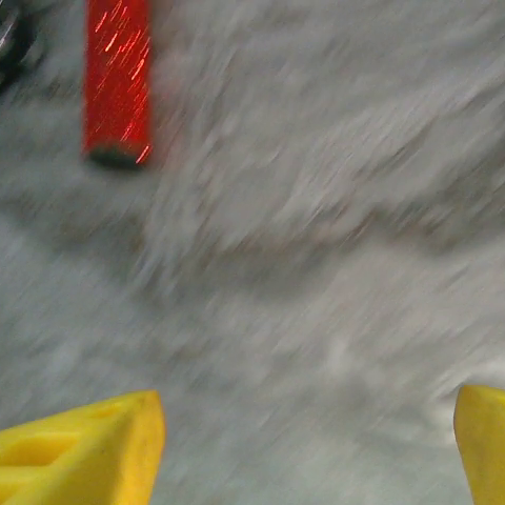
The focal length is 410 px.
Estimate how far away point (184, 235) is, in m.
0.255
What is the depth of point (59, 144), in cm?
30.0
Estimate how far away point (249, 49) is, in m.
0.282
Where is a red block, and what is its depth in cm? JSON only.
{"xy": [118, 31], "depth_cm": 26.8}
